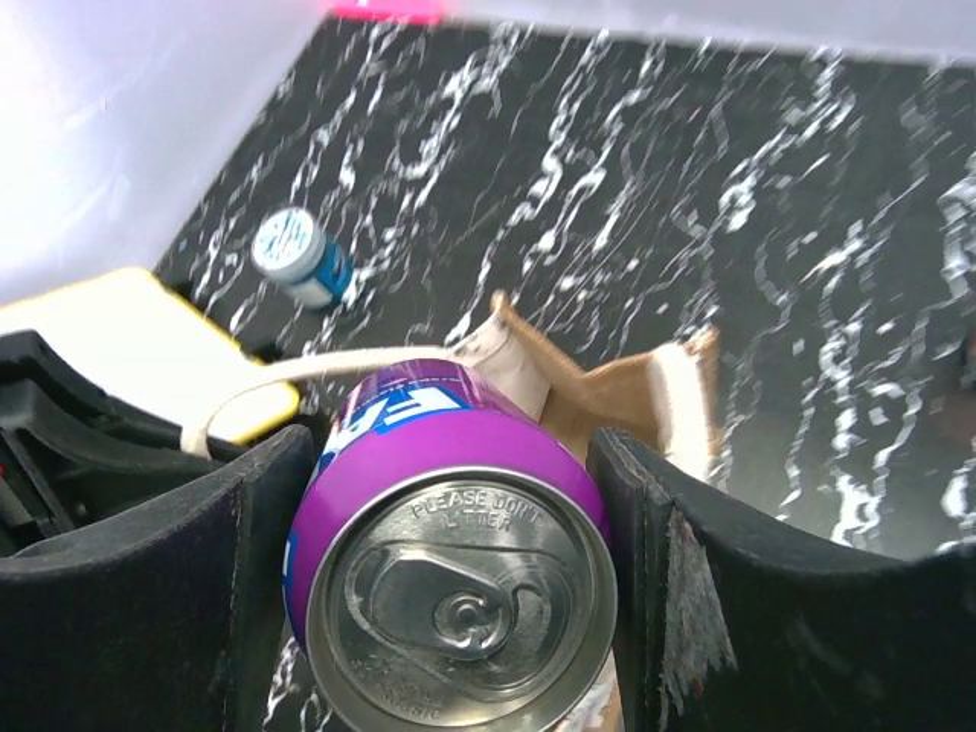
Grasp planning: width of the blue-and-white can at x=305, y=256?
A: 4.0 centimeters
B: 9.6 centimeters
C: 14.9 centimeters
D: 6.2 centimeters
D
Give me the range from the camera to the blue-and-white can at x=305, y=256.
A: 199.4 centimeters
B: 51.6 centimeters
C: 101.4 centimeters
B
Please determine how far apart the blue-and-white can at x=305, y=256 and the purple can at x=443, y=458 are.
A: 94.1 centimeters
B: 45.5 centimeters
B
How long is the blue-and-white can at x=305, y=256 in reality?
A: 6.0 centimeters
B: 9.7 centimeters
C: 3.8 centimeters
B
